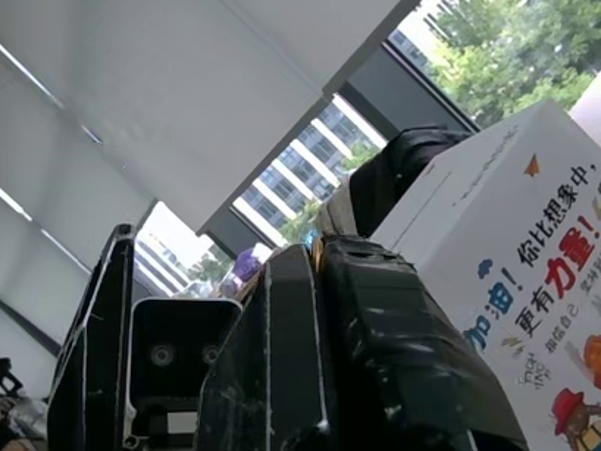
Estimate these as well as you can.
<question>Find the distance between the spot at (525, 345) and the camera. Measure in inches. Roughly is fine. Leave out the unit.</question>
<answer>12</answer>
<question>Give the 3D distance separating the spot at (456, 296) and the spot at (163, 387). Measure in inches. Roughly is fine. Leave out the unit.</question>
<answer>6</answer>
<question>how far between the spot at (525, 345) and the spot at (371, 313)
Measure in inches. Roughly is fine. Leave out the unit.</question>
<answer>10</answer>
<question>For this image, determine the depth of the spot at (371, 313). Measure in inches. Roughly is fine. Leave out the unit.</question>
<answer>3</answer>
